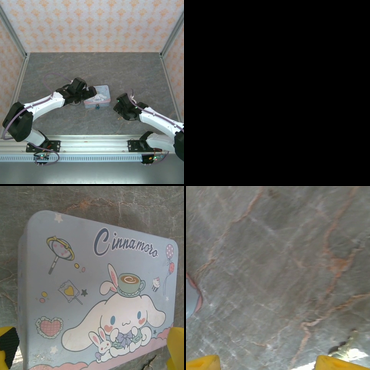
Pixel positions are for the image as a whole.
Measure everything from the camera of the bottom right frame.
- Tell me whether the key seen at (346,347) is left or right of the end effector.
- Right.
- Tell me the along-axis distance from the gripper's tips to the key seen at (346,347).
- 24mm.
